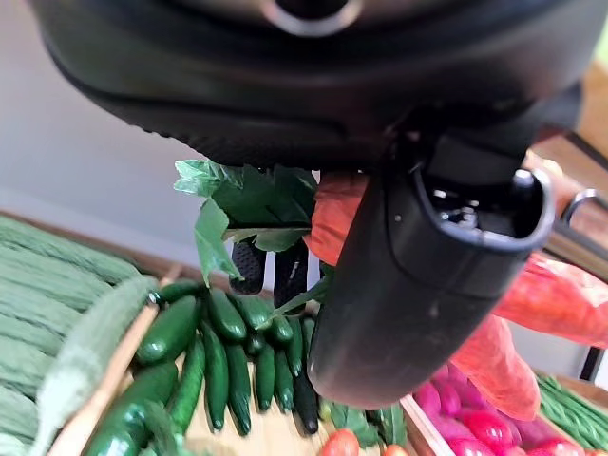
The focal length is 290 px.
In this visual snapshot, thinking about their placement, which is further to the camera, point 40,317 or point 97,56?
point 40,317

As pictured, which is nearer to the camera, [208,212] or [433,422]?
[208,212]

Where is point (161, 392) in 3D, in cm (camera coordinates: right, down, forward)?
(-17.4, 16.9, 31.8)

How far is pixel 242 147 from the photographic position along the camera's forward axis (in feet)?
0.234

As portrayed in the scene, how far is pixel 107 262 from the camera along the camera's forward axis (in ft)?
1.541

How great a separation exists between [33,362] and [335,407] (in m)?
0.359

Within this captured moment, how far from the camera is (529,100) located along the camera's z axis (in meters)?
0.047

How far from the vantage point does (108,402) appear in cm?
26.8

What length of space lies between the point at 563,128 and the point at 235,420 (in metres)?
0.429

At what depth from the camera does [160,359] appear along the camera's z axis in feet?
1.170

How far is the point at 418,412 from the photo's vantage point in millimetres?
441

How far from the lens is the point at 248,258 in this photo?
0.138 meters

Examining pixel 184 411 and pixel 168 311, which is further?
pixel 168 311

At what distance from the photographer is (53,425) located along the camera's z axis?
20.9cm

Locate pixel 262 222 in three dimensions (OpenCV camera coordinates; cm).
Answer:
(-2.3, -0.7, 11.3)

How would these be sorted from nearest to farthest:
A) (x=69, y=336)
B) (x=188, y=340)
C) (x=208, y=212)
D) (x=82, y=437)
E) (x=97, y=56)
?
(x=97, y=56), (x=208, y=212), (x=82, y=437), (x=69, y=336), (x=188, y=340)

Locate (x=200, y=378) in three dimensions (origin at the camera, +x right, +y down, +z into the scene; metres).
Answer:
(-0.158, 0.183, 0.381)

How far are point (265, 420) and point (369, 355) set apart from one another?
15.65 inches

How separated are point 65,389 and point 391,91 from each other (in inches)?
12.61

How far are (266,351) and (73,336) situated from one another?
0.268 metres

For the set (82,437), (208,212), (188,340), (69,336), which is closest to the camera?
(208,212)

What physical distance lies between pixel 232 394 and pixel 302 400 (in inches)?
4.04

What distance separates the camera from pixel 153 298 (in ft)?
1.410
